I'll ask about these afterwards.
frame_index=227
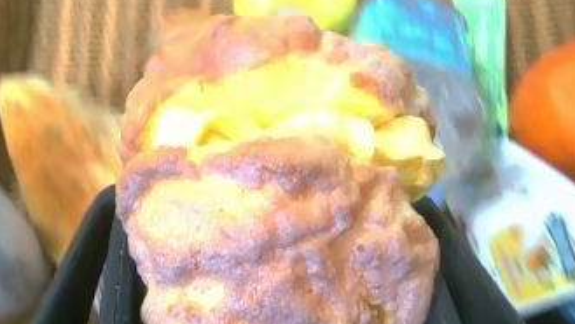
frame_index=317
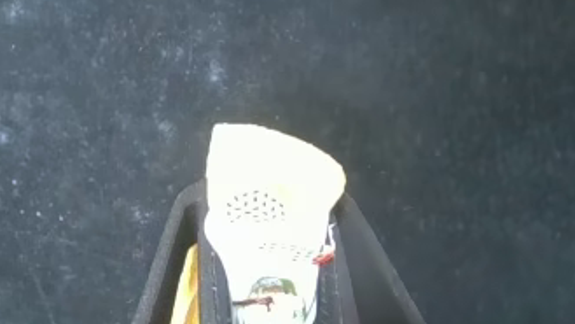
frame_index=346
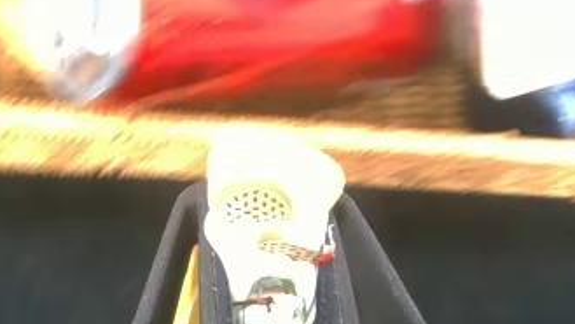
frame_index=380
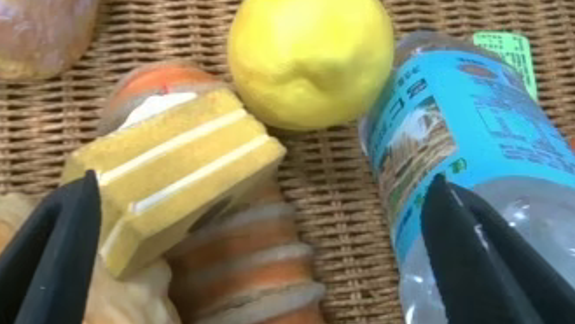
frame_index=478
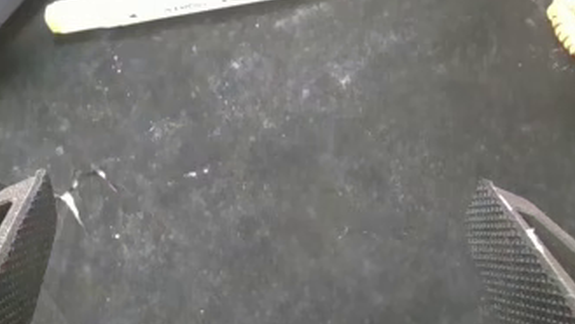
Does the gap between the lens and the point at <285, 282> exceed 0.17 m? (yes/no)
Yes.
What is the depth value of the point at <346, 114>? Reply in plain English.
Roughly 0.244 m.
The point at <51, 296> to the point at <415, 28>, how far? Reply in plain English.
Around 0.192 m.
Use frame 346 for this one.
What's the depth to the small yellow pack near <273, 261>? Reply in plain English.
Roughly 0.100 m.
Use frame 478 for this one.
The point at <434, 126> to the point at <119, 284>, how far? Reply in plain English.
About 0.140 m, straight-line.
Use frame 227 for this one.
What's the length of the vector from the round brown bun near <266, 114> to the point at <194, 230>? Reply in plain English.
Straight line: 0.026 m.
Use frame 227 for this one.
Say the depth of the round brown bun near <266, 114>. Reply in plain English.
Depth: 0.096 m.
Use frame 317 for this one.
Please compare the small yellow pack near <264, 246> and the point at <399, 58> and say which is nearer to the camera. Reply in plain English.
That would be the small yellow pack near <264, 246>.
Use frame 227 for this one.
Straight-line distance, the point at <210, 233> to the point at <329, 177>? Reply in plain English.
They're about 0.019 m apart.
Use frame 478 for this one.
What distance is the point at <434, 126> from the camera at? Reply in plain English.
Its depth is about 0.235 m.
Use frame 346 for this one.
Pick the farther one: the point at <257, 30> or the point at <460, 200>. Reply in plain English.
The point at <460, 200> lies farther out.
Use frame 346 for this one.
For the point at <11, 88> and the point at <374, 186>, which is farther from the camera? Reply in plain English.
That would be the point at <374, 186>.
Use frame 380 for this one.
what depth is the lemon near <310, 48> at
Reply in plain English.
It's roughly 0.212 m from the lens.
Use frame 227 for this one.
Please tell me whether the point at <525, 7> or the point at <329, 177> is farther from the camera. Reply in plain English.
The point at <525, 7>, by depth.
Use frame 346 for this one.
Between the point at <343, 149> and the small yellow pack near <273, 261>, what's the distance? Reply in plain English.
0.106 m
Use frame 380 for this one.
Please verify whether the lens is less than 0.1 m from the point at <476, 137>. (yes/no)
No.
